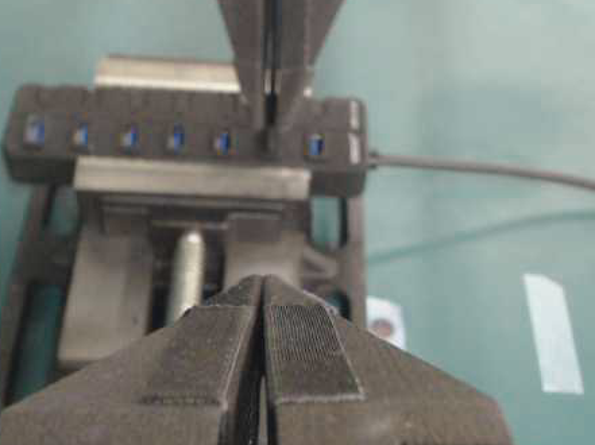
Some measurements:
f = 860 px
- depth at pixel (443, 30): 43.8 centimeters.
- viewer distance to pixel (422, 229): 36.3 centimeters.
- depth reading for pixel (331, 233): 36.2 centimeters.
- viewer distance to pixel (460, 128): 39.9 centimeters.
